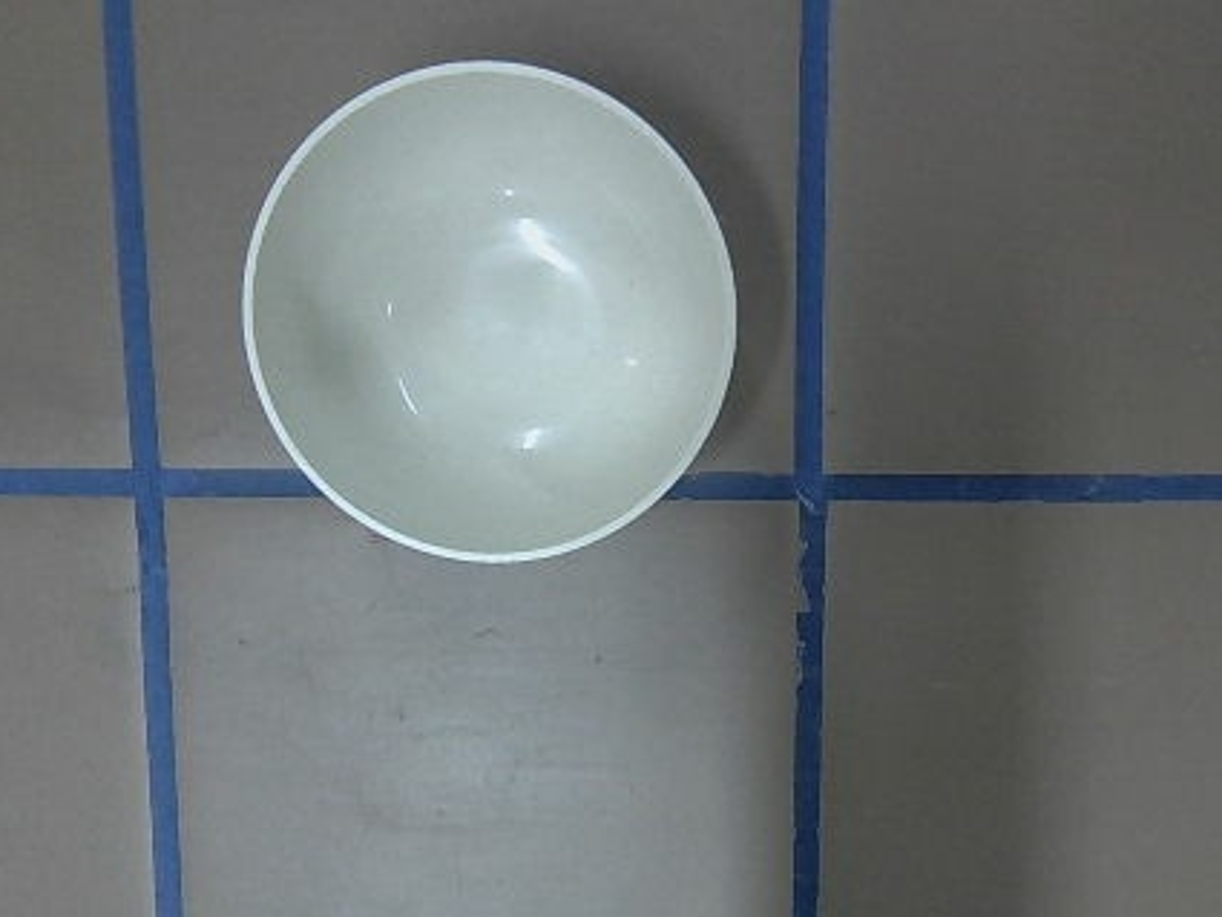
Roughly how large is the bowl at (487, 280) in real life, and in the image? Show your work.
True size ≈ 15.6 cm
Opposite edges: (311, 133), (665, 487)
Size in the image = √((665 - 311)² + (487 - 133)²) = 501 px
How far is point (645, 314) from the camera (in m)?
0.468
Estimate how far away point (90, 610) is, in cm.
48.8
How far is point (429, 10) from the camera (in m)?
0.463
